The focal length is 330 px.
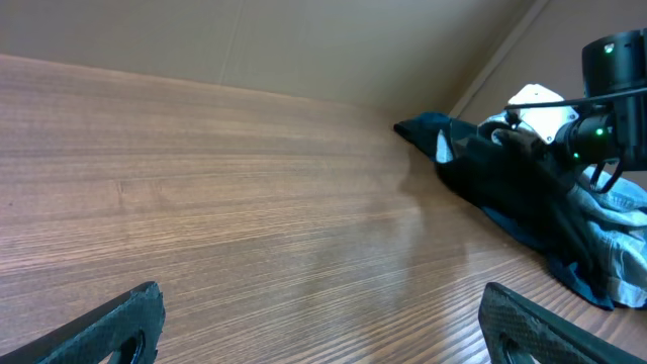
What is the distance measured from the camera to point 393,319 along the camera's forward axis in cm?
33.0

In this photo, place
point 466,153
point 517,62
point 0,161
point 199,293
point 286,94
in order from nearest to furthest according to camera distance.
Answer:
1. point 199,293
2. point 0,161
3. point 466,153
4. point 286,94
5. point 517,62

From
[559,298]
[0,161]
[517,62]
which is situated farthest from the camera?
[517,62]

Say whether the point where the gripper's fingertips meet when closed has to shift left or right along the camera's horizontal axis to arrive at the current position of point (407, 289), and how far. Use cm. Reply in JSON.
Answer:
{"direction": "right", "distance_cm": 9.5}

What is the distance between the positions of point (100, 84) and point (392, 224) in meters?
0.47

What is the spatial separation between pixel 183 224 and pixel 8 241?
0.417 ft

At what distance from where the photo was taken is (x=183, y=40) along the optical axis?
0.54 metres

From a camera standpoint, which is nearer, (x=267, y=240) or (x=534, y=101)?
(x=267, y=240)

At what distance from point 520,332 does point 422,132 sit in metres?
0.71

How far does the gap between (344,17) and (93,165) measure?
20.61 inches

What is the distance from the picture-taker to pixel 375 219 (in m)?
0.46

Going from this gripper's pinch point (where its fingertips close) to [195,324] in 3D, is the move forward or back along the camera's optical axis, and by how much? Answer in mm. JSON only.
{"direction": "forward", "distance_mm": 157}

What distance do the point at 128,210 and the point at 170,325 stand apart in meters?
0.13

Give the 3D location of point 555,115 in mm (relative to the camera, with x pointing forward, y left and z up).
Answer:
(427, -303, 88)

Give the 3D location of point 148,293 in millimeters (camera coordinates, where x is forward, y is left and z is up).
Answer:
(88, 48, -30)

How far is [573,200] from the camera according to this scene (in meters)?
0.53

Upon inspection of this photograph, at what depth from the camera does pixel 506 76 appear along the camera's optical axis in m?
0.94

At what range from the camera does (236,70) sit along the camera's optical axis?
2.019ft

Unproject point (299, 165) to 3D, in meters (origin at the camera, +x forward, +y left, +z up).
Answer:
(0.499, 0.039, 0.027)

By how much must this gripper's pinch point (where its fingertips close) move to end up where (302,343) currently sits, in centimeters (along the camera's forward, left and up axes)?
(17.8, 1.8, -10.0)

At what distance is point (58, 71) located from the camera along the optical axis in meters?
0.45

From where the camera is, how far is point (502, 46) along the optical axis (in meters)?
0.94

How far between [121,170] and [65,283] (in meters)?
0.14

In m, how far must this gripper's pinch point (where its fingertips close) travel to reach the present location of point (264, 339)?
0.20

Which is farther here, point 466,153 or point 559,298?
point 466,153

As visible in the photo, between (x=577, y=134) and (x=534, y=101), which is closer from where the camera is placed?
(x=577, y=134)

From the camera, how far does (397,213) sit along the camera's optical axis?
49.3 centimetres
